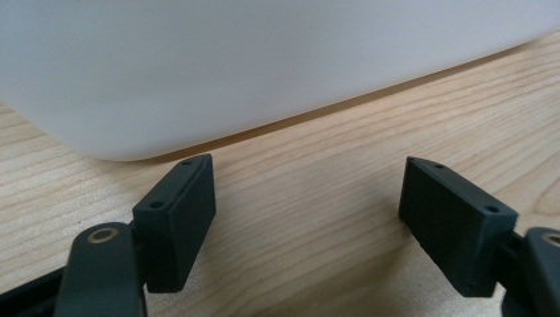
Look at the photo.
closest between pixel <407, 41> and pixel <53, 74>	pixel <53, 74>
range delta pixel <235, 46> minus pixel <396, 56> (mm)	-25
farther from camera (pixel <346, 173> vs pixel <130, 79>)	pixel <346, 173>
